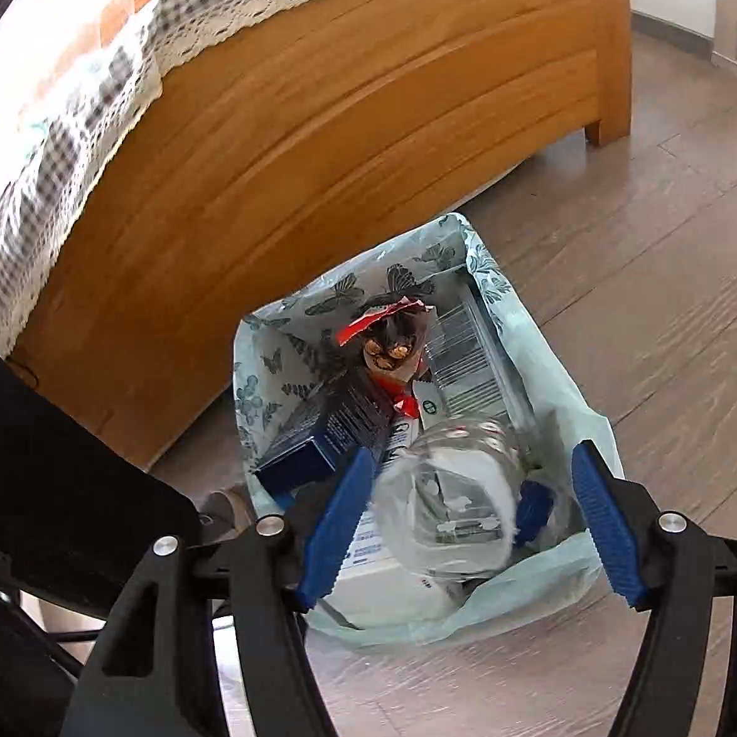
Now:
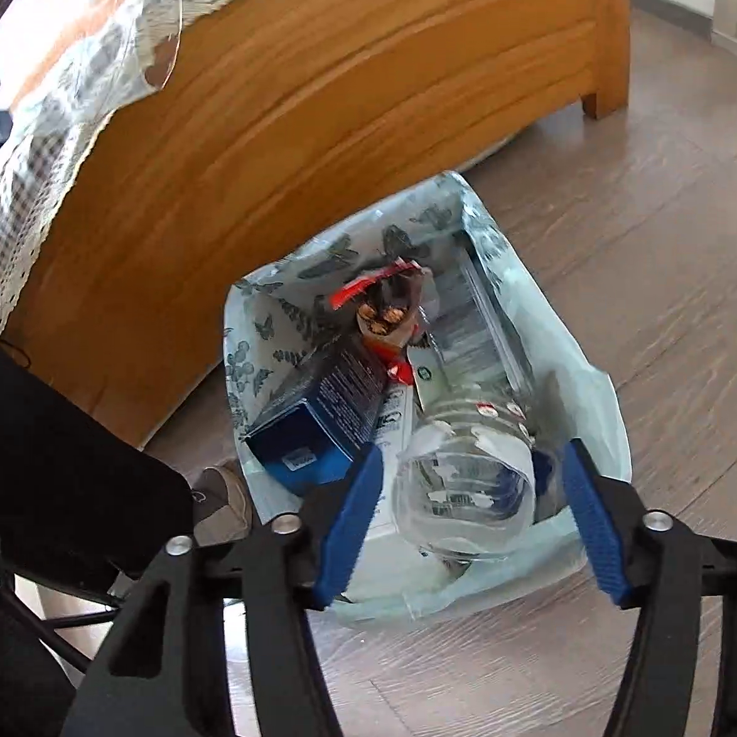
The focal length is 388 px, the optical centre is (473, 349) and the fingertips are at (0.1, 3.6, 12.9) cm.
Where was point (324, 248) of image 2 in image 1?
[331, 286]
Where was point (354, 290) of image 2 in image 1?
[359, 326]
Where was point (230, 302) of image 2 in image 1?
[239, 337]
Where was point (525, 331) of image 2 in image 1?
[526, 371]
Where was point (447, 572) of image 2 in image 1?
[450, 601]
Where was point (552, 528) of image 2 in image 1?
[552, 560]
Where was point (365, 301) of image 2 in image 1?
[370, 336]
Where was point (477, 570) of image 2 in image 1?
[480, 600]
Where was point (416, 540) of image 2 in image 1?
[419, 569]
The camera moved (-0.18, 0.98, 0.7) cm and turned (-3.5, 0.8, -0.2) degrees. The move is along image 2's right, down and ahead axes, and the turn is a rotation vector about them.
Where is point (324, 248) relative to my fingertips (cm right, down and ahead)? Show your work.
Match in image 1: (331, 286)
Lens distortion: too large to triangulate
Depth ≈ 25.6 cm
Right of the camera ≈ -10.6 cm
Down from the camera ≈ -7.2 cm
From the fingertips = (right, down, depth) − fingertips = (-10.6, -7.2, 25.6) − (0.1, 3.6, 12.9) = (-10.7, -10.8, 12.7) cm
Between the fingers? no
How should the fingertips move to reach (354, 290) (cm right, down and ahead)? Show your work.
Match in image 1: (359, 326)
Lens distortion: too large to triangulate
Depth ≈ 26.8 cm
Right of the camera ≈ -8.6 cm
Down from the camera ≈ -4.2 cm
From the fingertips = (right, down, depth) − fingertips = (-8.6, -4.2, 26.8) − (0.1, 3.6, 12.9) = (-8.7, -7.8, 13.9) cm
Between the fingers? no
